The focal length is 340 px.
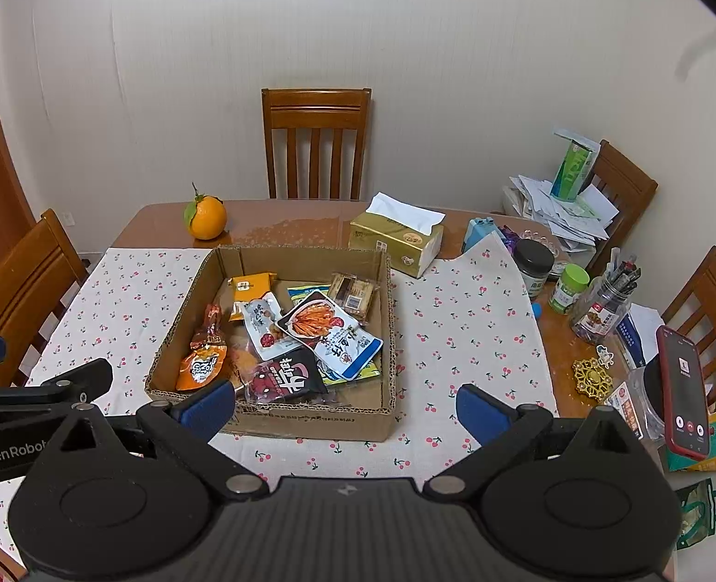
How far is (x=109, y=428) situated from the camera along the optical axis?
62mm

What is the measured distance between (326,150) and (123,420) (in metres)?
1.281

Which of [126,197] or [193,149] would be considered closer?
[193,149]

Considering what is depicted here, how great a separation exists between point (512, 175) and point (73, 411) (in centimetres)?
153.7

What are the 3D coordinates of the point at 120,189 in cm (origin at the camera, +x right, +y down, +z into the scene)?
(-114.5, -50.8, 133.2)

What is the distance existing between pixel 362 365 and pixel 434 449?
0.416 feet

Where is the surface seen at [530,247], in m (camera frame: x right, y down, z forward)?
(0.281, -0.073, 0.509)

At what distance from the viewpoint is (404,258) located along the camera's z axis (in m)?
0.538

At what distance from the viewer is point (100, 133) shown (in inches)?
43.98

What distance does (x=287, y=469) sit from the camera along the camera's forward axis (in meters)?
0.323

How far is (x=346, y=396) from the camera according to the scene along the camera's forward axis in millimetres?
370

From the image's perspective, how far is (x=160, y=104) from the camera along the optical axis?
1.080 meters

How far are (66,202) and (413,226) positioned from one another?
74.82 inches

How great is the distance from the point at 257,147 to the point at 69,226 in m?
1.297

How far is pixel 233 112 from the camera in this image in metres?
1.143

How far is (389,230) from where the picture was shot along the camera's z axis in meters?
0.539

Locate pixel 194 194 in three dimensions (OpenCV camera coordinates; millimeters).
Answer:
(-730, -440, 1385)

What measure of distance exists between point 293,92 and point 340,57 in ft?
0.697

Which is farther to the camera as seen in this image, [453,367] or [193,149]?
[193,149]

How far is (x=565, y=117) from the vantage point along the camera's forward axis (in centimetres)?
109.1

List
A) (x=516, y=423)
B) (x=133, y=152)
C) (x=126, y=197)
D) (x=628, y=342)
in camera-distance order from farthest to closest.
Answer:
(x=126, y=197) → (x=133, y=152) → (x=628, y=342) → (x=516, y=423)

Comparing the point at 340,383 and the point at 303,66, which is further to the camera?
the point at 303,66

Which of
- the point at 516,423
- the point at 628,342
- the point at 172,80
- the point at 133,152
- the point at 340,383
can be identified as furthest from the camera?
the point at 133,152
